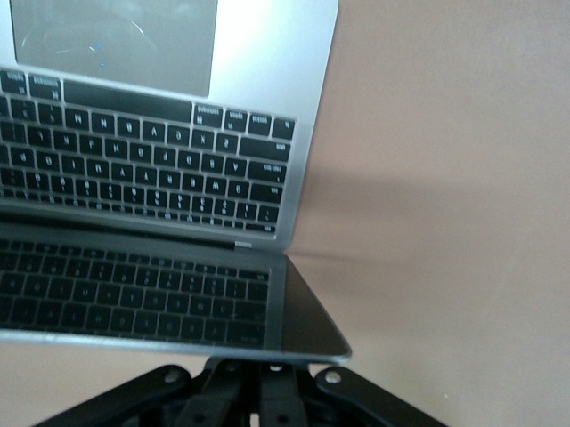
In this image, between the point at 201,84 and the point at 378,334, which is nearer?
the point at 201,84

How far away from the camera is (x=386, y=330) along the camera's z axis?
37.2 centimetres

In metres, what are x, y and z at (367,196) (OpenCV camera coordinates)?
(0.073, -0.017, 0.313)

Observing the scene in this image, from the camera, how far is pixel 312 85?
0.874 feet

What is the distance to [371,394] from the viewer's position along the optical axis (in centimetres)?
10.1

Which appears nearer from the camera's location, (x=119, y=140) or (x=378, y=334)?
(x=119, y=140)

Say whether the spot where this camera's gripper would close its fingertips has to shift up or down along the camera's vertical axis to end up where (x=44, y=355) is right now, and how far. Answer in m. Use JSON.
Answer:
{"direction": "down", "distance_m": 0.086}

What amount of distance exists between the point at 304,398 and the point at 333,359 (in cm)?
2.9

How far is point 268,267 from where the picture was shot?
266 mm

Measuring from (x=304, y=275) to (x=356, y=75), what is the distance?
0.614ft

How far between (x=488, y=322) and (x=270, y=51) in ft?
1.178

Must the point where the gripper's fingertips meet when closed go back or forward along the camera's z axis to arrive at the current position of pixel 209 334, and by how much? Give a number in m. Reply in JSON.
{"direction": "back", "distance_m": 0.018}

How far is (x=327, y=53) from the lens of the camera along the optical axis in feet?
0.849

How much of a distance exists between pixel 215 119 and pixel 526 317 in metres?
0.389

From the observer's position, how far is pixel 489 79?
283 mm

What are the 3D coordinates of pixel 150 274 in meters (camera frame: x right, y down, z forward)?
(-0.087, 0.038, 0.217)

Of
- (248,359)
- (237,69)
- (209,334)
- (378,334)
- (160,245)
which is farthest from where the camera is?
(378,334)

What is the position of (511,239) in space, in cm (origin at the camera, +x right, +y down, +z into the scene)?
(22.4, 2.5, 34.1)

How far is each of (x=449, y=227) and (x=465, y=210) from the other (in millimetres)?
21

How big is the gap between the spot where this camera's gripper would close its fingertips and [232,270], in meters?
0.088

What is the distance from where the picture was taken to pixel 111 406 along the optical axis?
9.5cm

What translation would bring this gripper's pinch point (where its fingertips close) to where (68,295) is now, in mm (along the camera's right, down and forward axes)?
(-100, -19, 8)

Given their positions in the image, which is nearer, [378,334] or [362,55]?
[362,55]

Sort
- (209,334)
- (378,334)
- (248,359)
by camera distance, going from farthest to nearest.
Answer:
(378,334), (209,334), (248,359)

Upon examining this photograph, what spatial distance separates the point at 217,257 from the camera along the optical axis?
27.6 centimetres

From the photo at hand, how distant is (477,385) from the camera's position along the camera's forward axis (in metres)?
0.414

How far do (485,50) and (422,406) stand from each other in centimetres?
39.6
